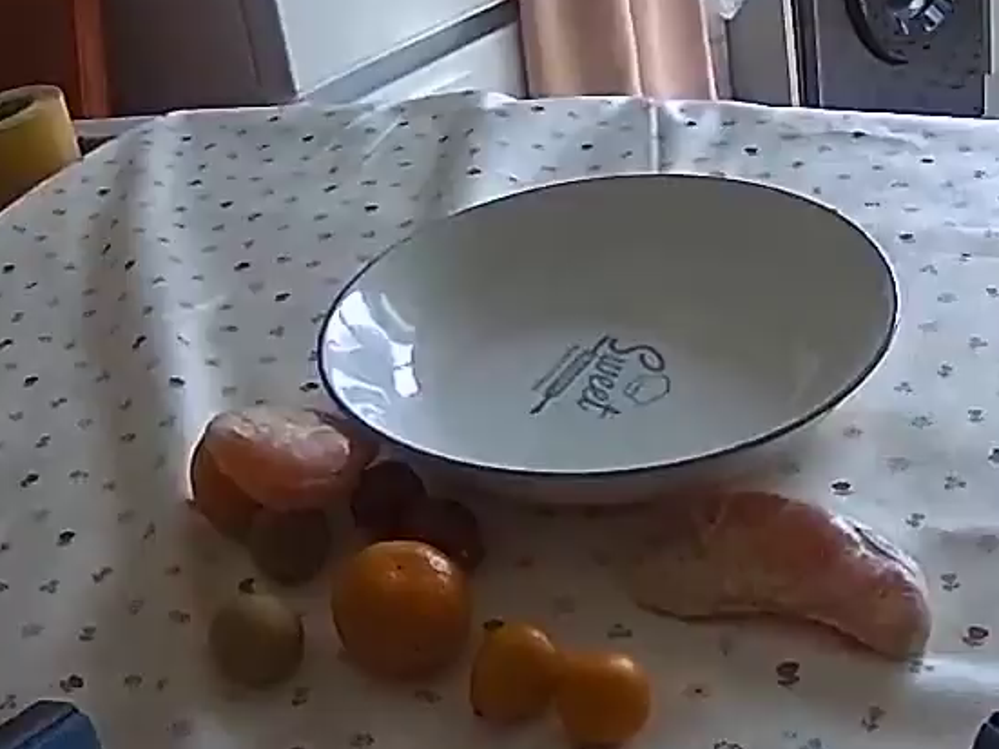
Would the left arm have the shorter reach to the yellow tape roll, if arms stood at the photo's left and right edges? yes
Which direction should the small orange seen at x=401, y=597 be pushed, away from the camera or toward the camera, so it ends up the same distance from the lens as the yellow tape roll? away from the camera
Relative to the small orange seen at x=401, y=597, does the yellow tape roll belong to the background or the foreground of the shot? the background
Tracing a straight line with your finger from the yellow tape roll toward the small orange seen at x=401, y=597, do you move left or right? right
